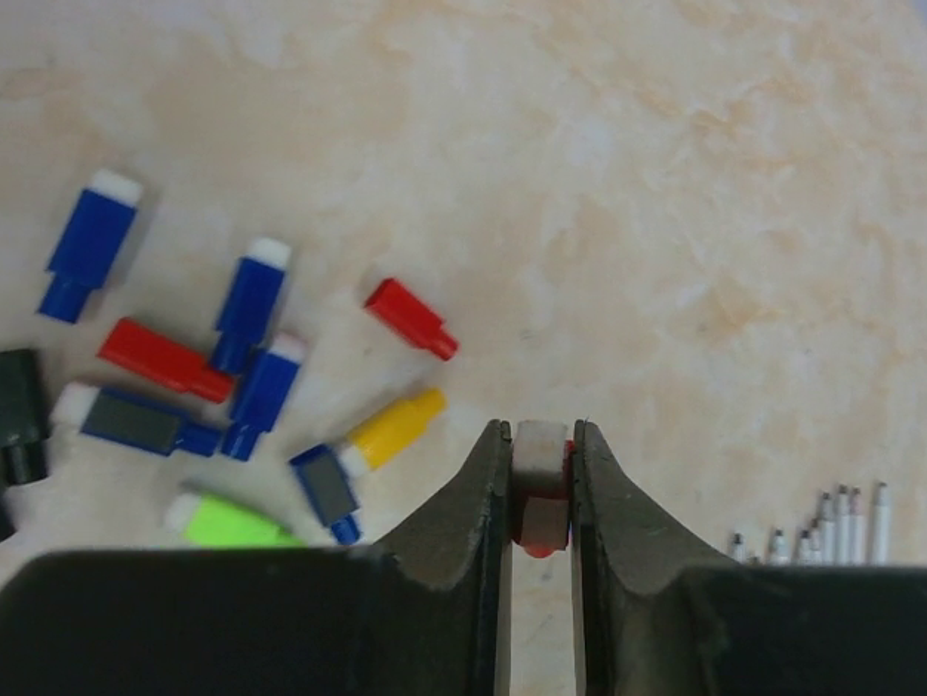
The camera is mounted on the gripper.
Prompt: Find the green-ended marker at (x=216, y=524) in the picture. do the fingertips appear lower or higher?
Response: The fingertips are higher in the picture.

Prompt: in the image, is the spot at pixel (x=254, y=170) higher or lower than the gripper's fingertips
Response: In the image, the spot at pixel (x=254, y=170) appears higher than the gripper's fingertips.

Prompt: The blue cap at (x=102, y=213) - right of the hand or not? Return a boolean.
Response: false

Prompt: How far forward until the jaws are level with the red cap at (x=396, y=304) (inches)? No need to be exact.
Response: For the fingertips to be even with the red cap at (x=396, y=304), the arm must advance 3 inches.

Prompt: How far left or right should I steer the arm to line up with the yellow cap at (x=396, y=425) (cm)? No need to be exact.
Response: Relative to the jaws, the side-to-side position of the yellow cap at (x=396, y=425) is 5 centimetres left.

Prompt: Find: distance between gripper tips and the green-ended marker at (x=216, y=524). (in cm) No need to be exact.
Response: Right now, the green-ended marker at (x=216, y=524) is 10 centimetres from the gripper tips.

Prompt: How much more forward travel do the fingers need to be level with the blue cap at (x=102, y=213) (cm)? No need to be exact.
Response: For the fingertips to be even with the blue cap at (x=102, y=213), the arm must advance 5 centimetres.

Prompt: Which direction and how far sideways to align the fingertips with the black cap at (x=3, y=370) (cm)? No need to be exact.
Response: I need to move sideways to line up with the black cap at (x=3, y=370), and the move is 13 centimetres left.

